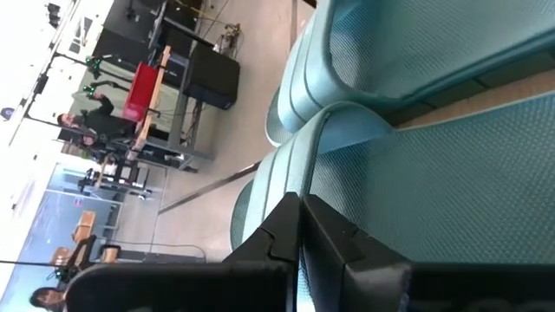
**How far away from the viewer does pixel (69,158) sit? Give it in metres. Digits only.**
4.213

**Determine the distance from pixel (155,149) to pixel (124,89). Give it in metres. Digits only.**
0.873

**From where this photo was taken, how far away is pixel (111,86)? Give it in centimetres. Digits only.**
335.4

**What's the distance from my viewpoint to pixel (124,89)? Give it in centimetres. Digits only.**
338.0

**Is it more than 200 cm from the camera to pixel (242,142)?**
Yes.

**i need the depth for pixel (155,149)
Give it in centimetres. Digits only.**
322.8

